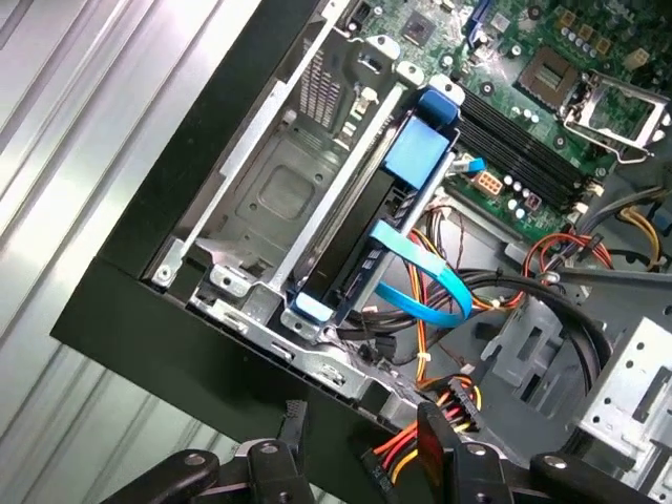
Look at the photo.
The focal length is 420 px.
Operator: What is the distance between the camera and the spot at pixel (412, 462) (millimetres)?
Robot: 172 mm
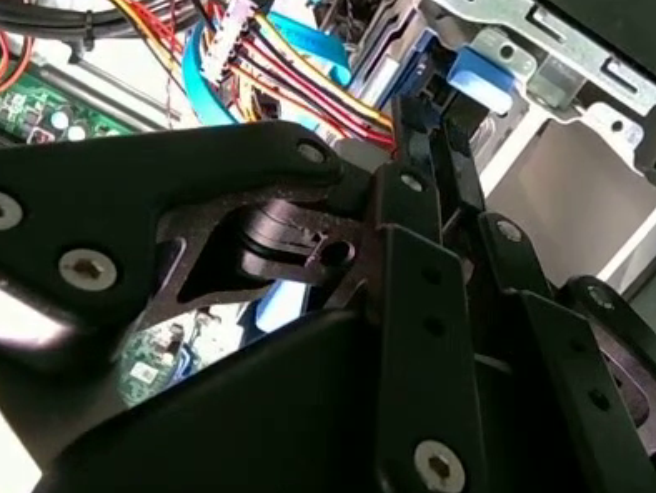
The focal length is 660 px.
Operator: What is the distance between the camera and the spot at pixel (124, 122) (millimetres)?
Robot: 334 mm
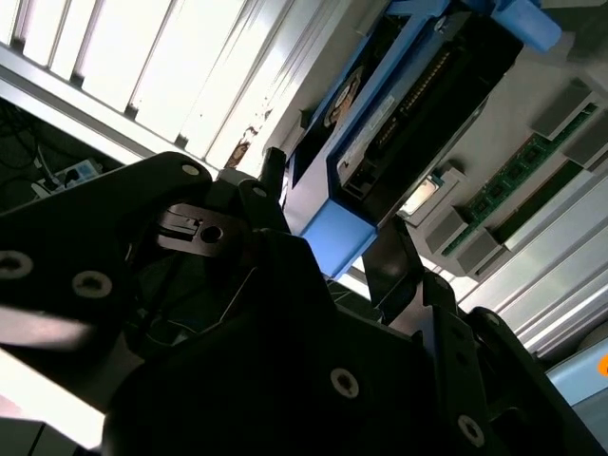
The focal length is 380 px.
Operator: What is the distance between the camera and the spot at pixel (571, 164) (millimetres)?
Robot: 274 mm
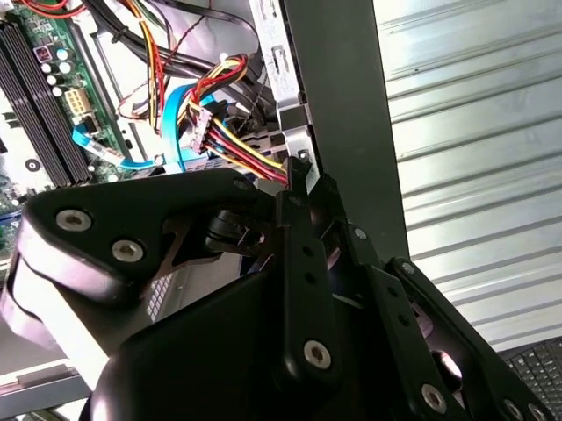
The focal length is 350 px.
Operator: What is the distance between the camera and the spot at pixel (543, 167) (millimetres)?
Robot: 369 mm
